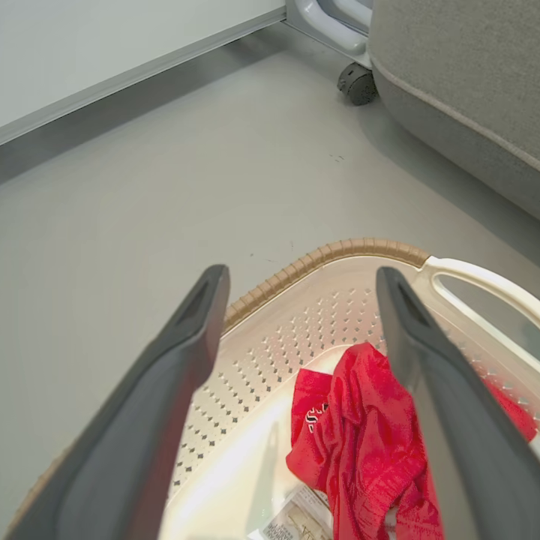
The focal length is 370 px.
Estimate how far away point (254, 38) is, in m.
0.67
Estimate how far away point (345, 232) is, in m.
0.43
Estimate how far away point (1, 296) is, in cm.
39.0
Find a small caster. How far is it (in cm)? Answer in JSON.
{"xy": [356, 83], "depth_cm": 52.6}
